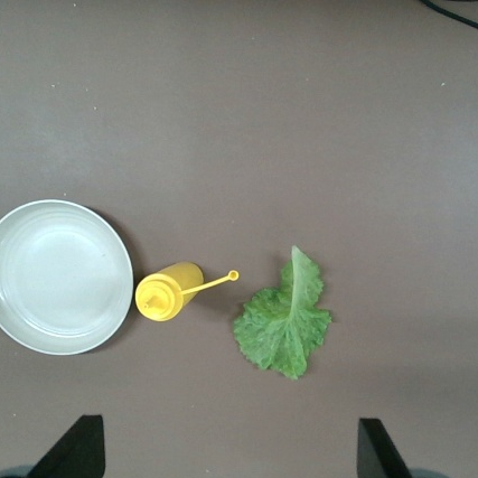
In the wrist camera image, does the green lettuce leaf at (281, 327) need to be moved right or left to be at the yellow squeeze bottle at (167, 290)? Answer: Left.
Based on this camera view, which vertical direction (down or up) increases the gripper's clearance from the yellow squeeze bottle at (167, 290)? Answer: Down.
